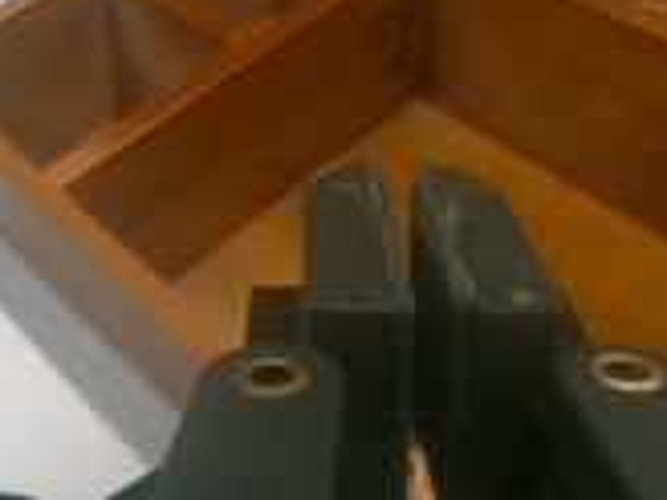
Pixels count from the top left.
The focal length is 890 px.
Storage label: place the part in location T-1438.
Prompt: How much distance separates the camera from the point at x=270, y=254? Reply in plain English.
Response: Judging by eye, the point at x=270, y=254 is 0.229 m from the camera.

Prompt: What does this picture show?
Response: It shows a dark gripper with its two fingers close together over an open, divided wooden container.

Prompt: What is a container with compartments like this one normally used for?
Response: Storing and sorting small items

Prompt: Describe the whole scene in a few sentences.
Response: A dark two-fingered gripper with worn edges reaches over an open wooden container split into compartments by wooden dividers. The compartment beneath the gripper looks empty, with a lighter, yellowish-brown floor. A pale surface shows at the lower left, outside the container.

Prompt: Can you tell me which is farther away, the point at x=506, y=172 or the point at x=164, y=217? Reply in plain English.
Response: Of the point at x=506, y=172 and the point at x=164, y=217, the more remote from the camera is the point at x=506, y=172.

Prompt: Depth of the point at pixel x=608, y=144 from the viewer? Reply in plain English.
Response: The z-distance from the camera to the point at pixel x=608, y=144 is 0.227 m.

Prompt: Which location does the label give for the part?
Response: T-1438

